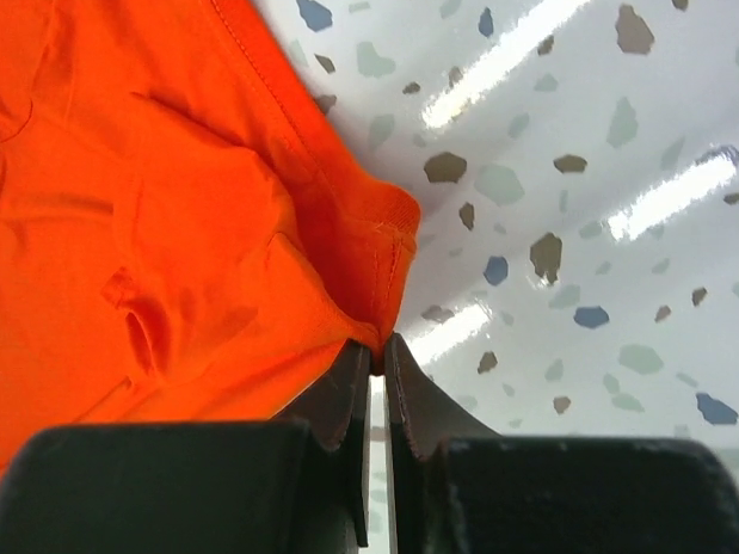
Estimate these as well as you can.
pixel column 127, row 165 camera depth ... 282 millimetres.
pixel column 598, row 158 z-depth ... 205 millimetres.
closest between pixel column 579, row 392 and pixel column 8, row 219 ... Pixel column 579, row 392.
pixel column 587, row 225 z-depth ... 215 millimetres.
